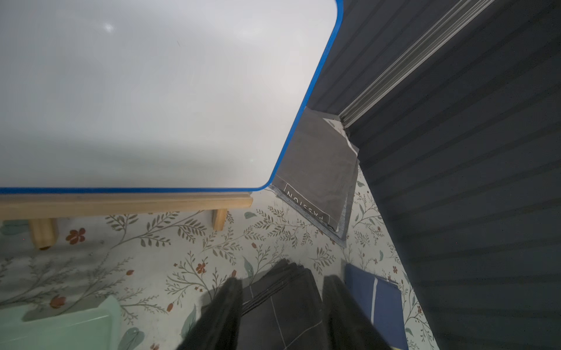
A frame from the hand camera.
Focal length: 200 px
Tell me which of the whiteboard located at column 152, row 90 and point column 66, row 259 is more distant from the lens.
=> point column 66, row 259
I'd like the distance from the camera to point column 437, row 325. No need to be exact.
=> 493 millimeters
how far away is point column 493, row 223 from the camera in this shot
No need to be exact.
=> 409 millimeters
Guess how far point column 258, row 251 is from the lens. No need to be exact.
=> 325 millimeters
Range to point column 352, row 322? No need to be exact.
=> 64 millimeters
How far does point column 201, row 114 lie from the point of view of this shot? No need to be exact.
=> 175 millimeters
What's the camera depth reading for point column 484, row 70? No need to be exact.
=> 414 millimeters
